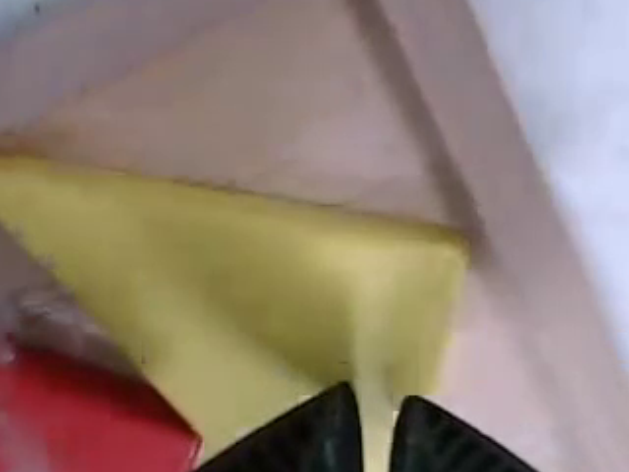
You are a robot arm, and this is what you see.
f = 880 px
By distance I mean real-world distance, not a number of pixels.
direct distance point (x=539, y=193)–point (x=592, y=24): 2.4 centimetres
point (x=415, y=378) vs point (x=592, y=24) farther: point (x=415, y=378)
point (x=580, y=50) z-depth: 11.3 centimetres
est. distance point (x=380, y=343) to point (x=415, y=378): 0.9 centimetres
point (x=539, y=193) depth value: 12.1 centimetres
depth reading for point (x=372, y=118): 12.0 centimetres
